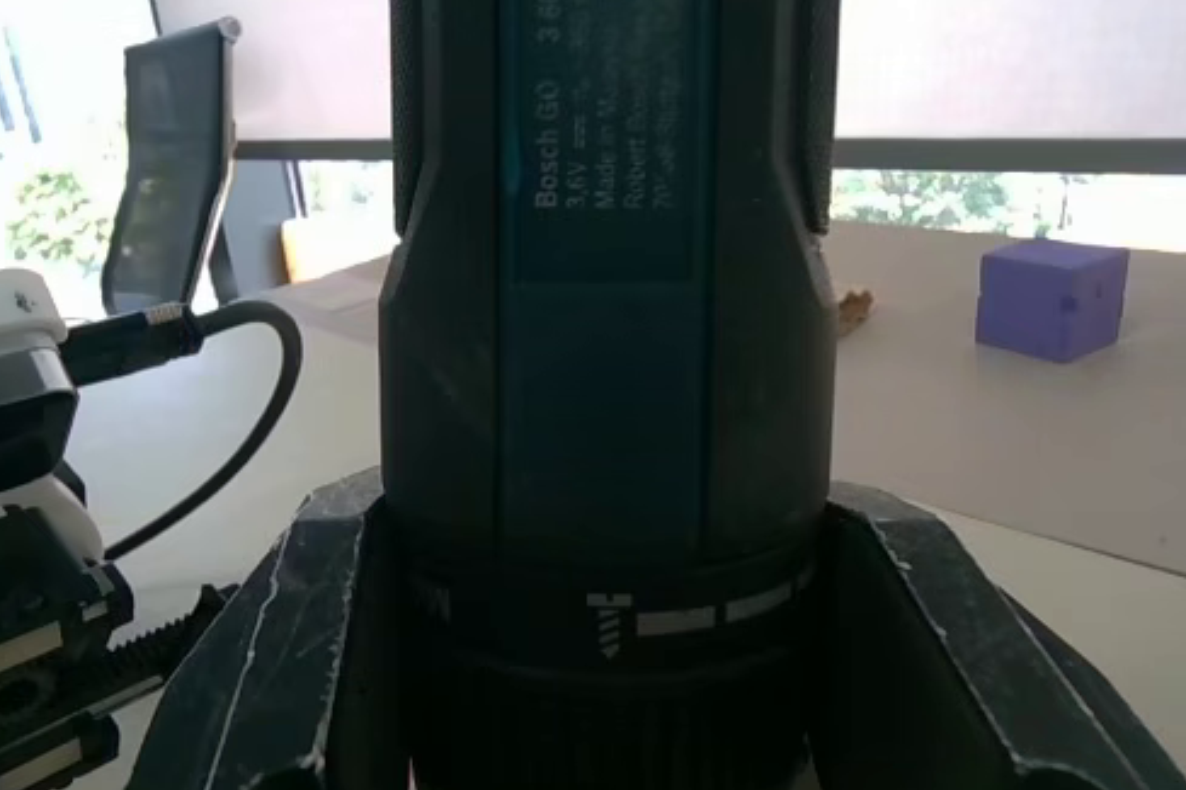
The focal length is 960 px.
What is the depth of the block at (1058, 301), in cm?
47.7
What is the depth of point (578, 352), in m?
0.07
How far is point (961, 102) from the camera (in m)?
0.85
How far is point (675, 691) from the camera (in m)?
0.07
